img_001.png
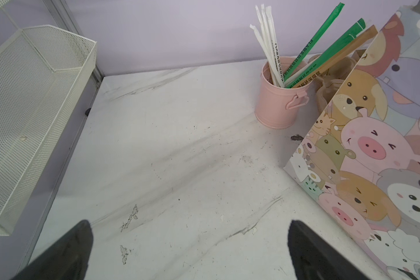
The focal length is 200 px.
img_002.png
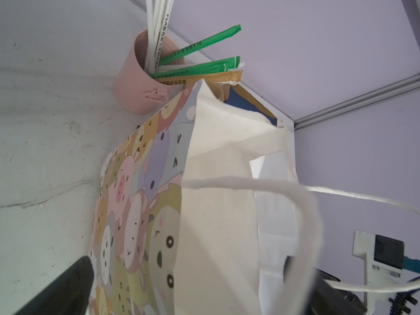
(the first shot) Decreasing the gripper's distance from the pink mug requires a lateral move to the right.
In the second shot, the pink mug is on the left.
